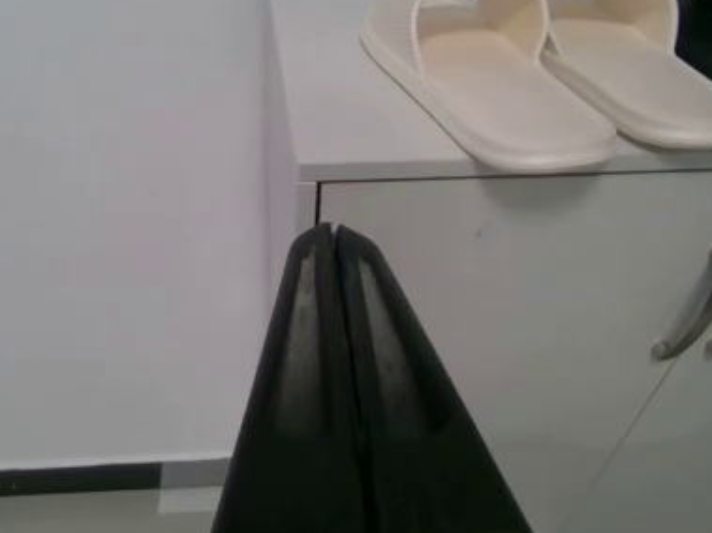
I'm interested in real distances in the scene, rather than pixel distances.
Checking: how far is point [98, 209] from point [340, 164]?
0.344 m
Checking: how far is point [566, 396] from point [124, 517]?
0.598 m
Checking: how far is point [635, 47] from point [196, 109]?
0.306 m
